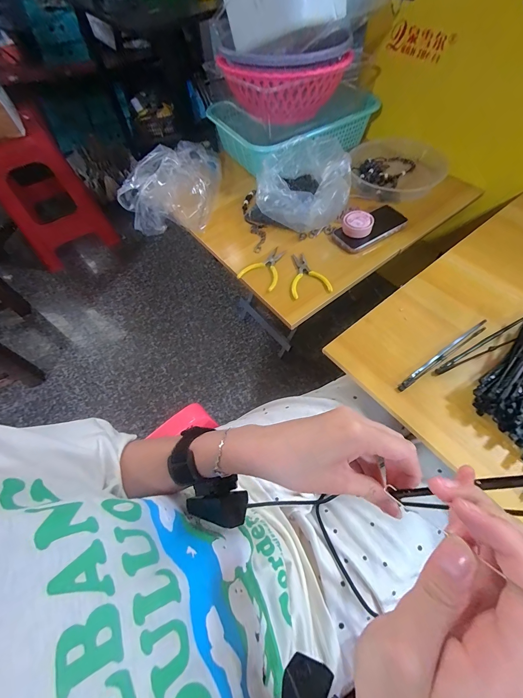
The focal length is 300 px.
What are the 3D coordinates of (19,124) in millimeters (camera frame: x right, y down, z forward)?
(-846, -786, 1040)

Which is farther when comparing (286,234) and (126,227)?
(126,227)

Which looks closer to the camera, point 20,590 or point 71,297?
point 20,590

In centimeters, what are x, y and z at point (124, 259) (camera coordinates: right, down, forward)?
(-63.0, -41.0, 136.9)

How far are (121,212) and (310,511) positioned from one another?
5.194ft

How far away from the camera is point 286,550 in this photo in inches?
14.08

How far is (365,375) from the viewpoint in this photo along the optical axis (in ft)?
1.443

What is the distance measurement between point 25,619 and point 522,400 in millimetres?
497

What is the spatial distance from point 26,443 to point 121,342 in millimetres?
926

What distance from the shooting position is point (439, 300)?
0.489 m

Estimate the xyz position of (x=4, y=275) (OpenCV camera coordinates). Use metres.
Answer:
(-1.113, -0.319, 1.288)

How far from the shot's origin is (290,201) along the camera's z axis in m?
0.610

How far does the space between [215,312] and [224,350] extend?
0.183 meters

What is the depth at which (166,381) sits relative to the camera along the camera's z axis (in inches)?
40.67

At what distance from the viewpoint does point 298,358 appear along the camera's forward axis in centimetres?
105.1

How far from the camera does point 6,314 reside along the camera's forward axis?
119.1 cm

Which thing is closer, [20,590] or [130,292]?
[20,590]

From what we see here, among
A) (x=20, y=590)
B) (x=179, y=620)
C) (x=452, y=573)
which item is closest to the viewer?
(x=452, y=573)

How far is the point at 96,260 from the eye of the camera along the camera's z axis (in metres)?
1.353

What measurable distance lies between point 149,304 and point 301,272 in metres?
0.823

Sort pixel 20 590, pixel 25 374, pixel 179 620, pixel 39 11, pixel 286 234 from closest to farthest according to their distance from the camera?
pixel 20 590, pixel 179 620, pixel 286 234, pixel 25 374, pixel 39 11

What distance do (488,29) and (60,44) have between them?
1.593m

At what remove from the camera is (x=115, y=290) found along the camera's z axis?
1261 mm
